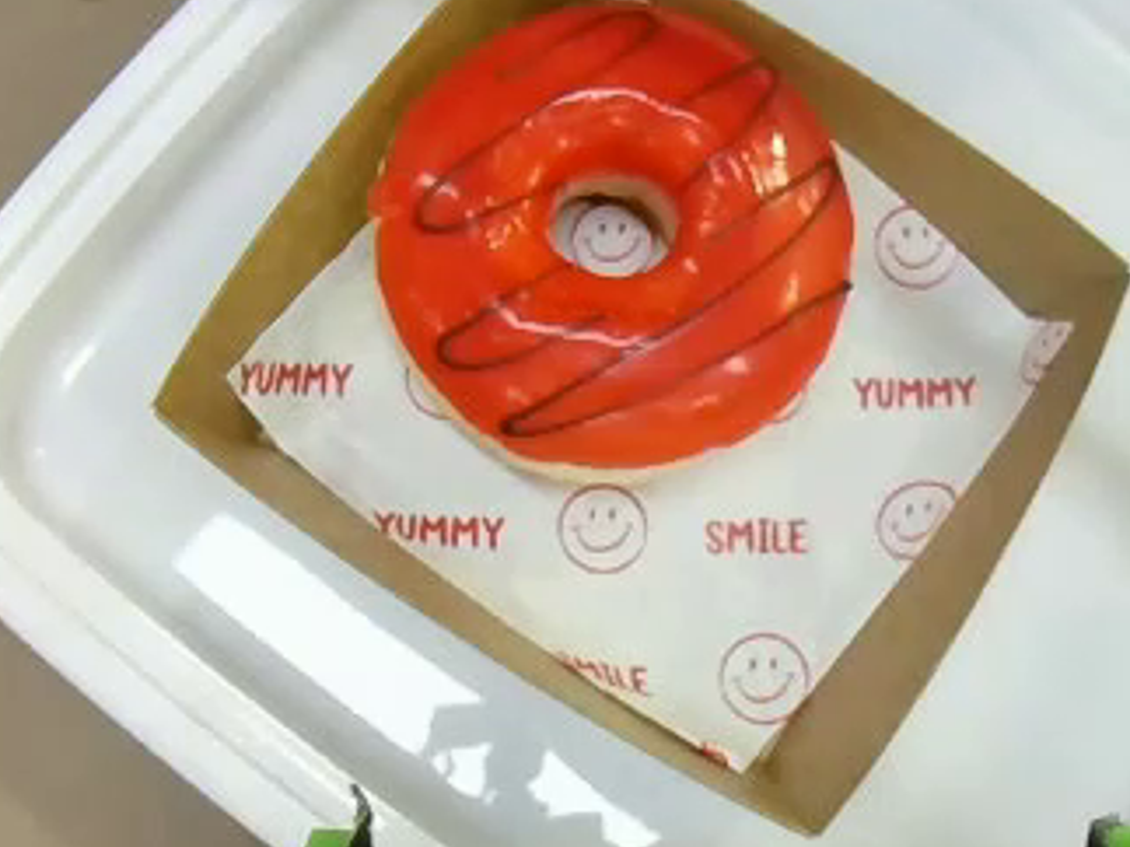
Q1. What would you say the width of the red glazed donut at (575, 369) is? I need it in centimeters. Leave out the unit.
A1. 8.7

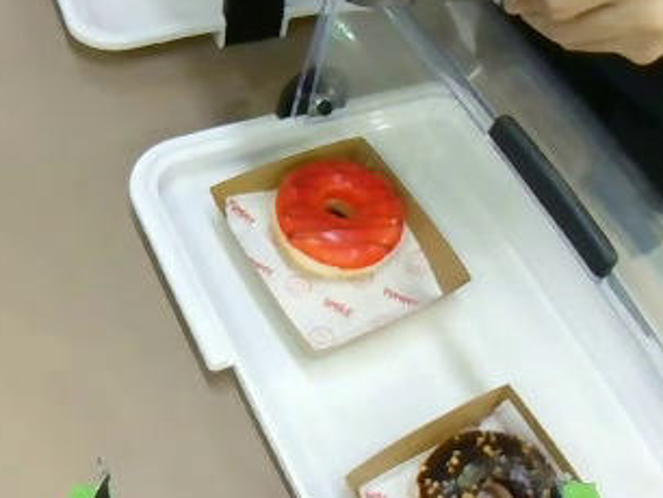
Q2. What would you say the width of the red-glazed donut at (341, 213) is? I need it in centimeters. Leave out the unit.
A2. 8.7

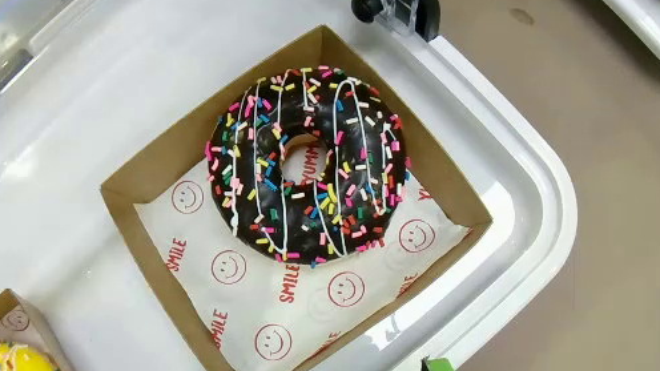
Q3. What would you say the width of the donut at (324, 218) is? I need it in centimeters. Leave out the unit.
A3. 8.9

